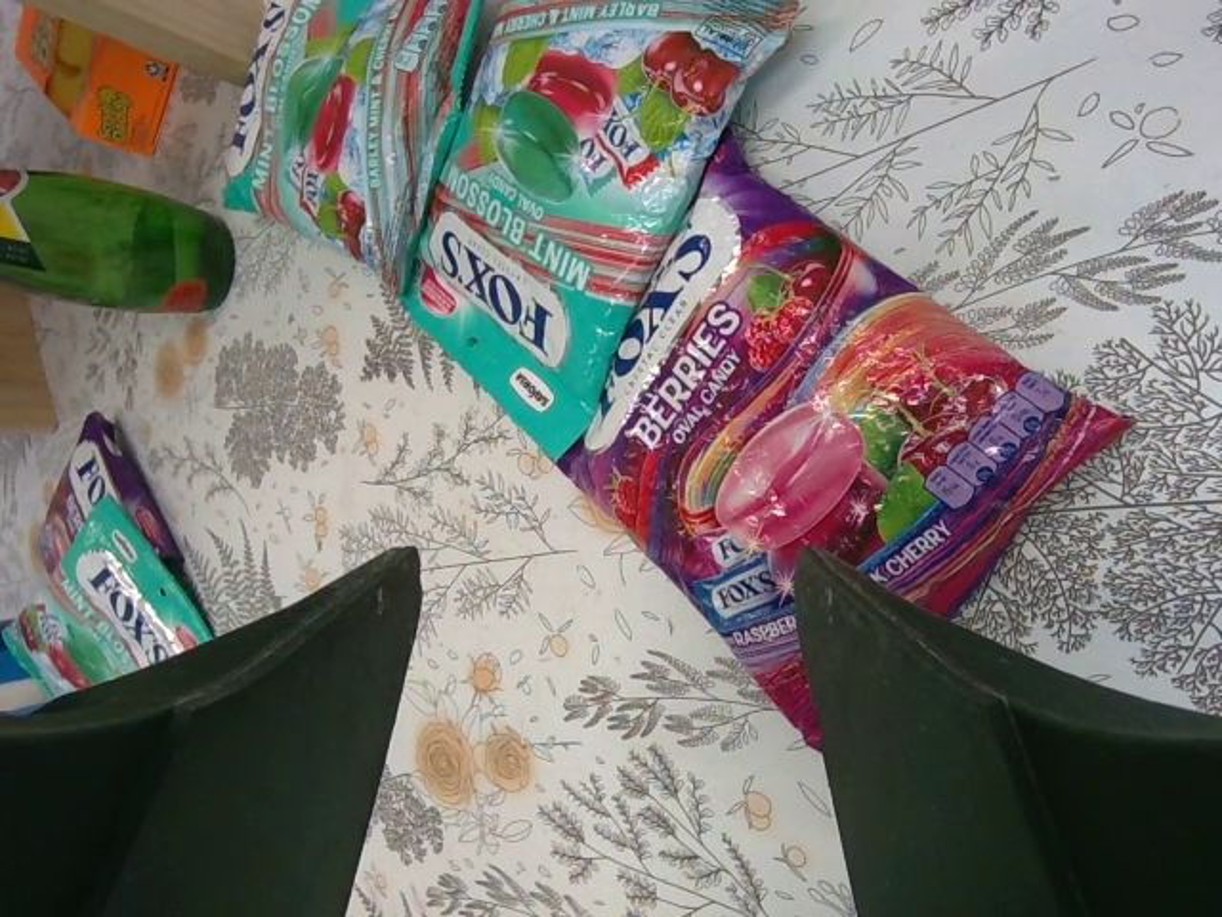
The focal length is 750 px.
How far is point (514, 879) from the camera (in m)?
0.332
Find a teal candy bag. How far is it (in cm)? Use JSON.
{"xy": [600, 106], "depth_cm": 25.0}
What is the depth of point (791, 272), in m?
0.221
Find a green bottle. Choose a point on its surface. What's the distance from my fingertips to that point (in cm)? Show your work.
Where the fingertips would meet: at (604, 563), depth ≈ 14.9 cm
Green bottle: at (90, 239), depth ≈ 38.0 cm
Ahead = object depth − fingertip depth = 38.0 − 14.9 = 23.1 cm
Right of the fingertips ≈ -26.5 cm
Down from the fingertips ≈ -13.5 cm
Distance = √(ahead² + right² + down²) = √(23.1² + (-26.5)² + (-13.5)²) = 37.7 cm
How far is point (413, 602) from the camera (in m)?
0.146
